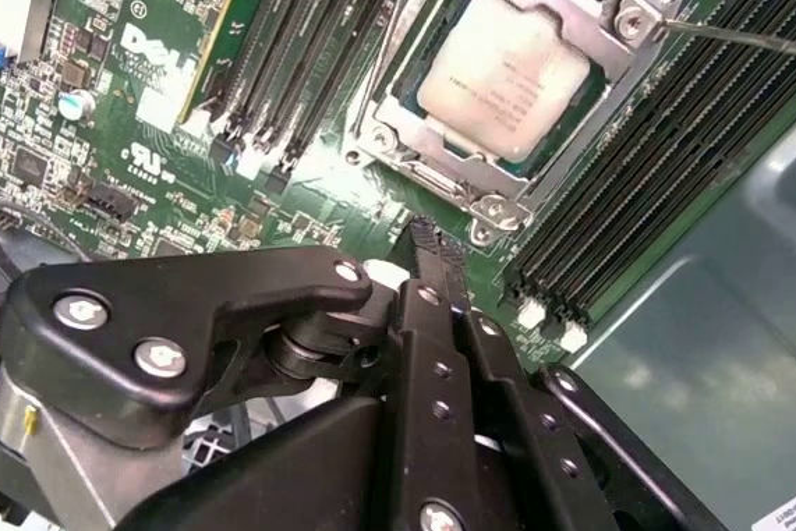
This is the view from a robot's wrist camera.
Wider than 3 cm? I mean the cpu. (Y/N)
Y
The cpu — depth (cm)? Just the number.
17.0
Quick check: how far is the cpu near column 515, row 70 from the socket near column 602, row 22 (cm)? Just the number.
3.0
